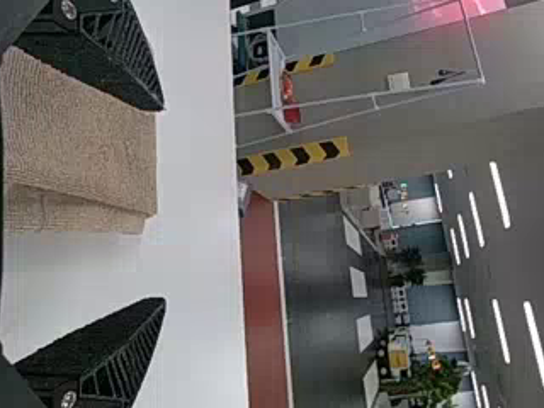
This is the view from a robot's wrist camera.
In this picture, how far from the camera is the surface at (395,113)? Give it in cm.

212.9 centimetres

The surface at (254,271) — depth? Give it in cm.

293.0 centimetres

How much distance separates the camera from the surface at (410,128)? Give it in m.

2.077 metres

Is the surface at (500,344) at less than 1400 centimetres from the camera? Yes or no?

Yes

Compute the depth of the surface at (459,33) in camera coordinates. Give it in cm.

207.6 centimetres

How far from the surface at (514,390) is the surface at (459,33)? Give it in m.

7.142 metres

